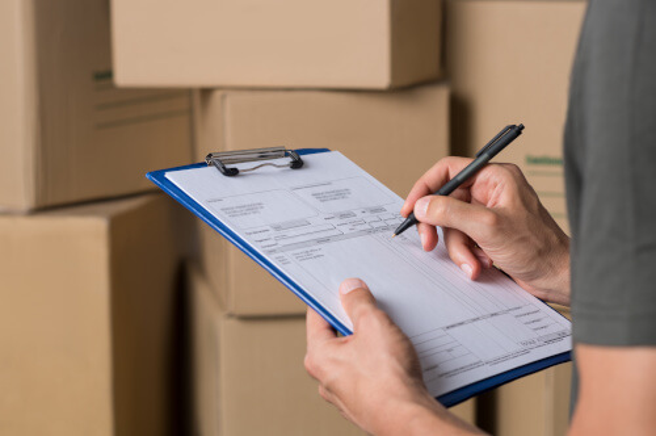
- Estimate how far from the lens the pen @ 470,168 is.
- 42.9 inches
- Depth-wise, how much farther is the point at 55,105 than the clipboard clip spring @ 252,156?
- 19.3 inches
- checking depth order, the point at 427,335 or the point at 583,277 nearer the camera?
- the point at 583,277
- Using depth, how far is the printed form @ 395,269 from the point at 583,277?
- 10.3 inches
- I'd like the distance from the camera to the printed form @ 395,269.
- 39.9 inches
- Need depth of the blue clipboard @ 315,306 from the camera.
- 37.4 inches
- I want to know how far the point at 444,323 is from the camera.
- 38.2 inches
